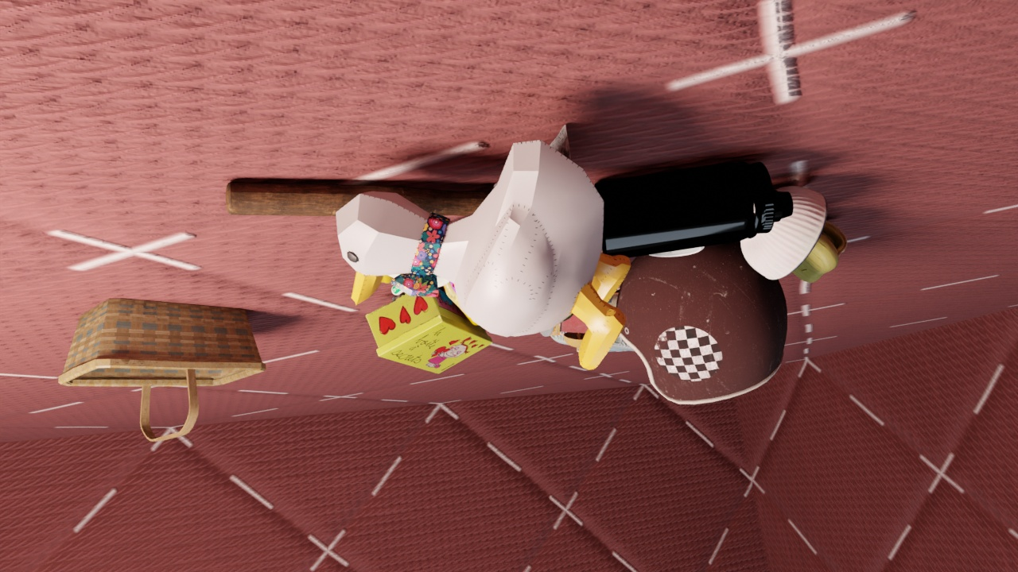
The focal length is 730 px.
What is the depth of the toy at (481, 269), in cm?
64.8
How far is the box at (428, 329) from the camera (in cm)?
119.5
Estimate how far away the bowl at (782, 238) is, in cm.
88.3
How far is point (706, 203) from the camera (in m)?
0.75
